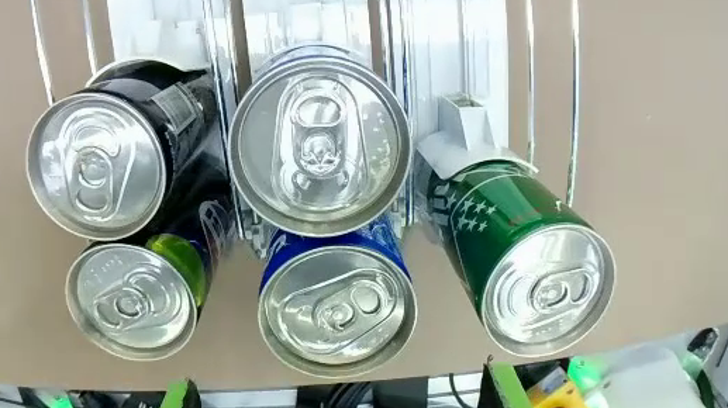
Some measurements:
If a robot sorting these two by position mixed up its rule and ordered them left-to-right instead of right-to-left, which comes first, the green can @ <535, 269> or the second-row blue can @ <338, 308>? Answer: the second-row blue can
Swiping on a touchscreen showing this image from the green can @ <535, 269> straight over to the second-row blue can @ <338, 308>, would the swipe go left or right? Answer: left
